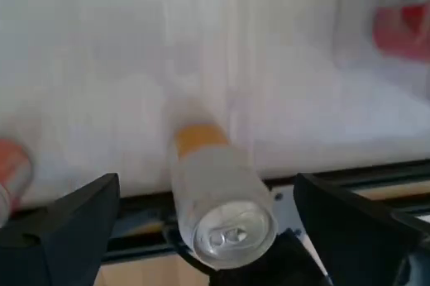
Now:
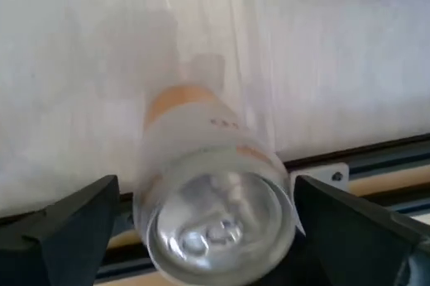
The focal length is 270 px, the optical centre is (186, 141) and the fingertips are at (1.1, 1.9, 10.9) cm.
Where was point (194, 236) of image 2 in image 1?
[218, 236]
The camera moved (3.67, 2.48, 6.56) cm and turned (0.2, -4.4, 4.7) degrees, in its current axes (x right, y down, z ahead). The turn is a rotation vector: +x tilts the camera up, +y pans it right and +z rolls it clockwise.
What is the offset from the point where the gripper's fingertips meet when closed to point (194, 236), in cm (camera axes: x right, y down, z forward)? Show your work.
In image 1: (218, 236)
Lens distortion: small
Corrected for the turn = (218, 236) rotated by (-0.2, 4.4, -4.7) degrees = (247, 234)
Shift in x = 247 - 194 = 53 px
Pixels from centre = 247 - 186 = 61 px
Depth = (focal length * move right - pixels from centre * move ahead) / shift = (270 * 3.67 - 61 * 6.56) / 53 = (990.9 - 400.16) / 53 = 590.74 / 53 = 11.1 cm
Right of the camera = (x - centre x) * depth / focal length = (194 - 186) * 11.1 / 270 = 0.3 cm
Down from the camera = (y - centre y) * depth / focal length = (236 - 141) * 11.1 / 270 = 3.9 cm
Offset = (right, down, depth) - fingertips = (0.3, 3.9, 11.1) - (1.1, 1.9, 10.9) = (-0.8, 2.0, 0.2) cm
Would closing now pinch that exact spot? no
